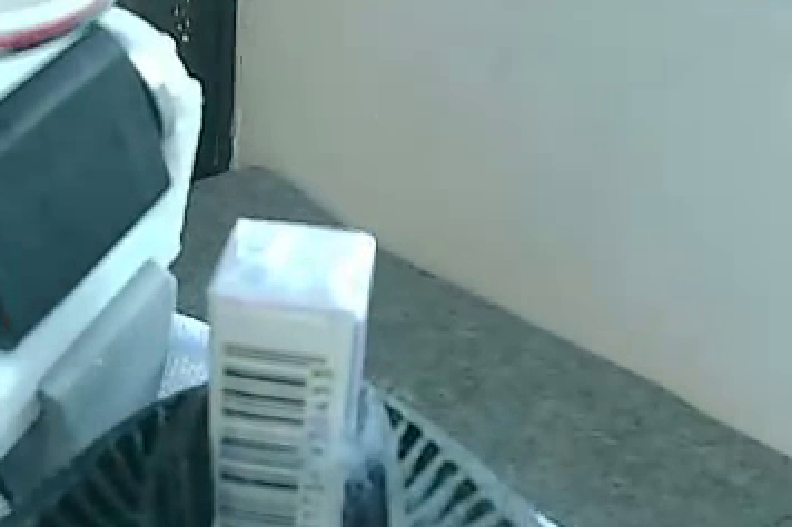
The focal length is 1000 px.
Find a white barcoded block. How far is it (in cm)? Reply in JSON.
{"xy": [290, 296], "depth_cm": 10.4}
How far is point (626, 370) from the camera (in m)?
0.533
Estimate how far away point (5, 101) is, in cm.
9.7
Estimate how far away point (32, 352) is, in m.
0.110
